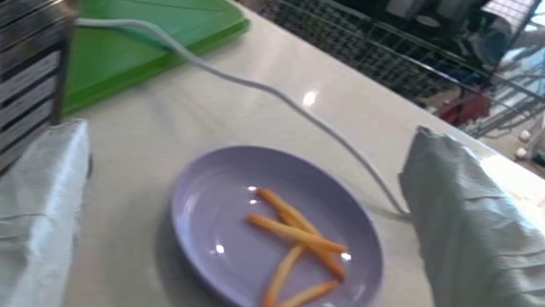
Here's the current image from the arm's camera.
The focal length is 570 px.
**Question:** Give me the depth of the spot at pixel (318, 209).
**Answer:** The spot at pixel (318, 209) is at a depth of 55.5cm.

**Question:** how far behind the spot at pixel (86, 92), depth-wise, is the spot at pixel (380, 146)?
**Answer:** Along the optical axis, the spot at pixel (380, 146) lies beyond the spot at pixel (86, 92) by 16.7cm.

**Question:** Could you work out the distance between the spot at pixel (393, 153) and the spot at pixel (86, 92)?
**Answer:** The segment joining the spot at pixel (393, 153) and the spot at pixel (86, 92) has a length of 36.3cm.

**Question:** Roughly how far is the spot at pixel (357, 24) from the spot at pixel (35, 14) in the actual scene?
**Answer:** The direct distance between the spot at pixel (357, 24) and the spot at pixel (35, 14) works out to 96.9cm.

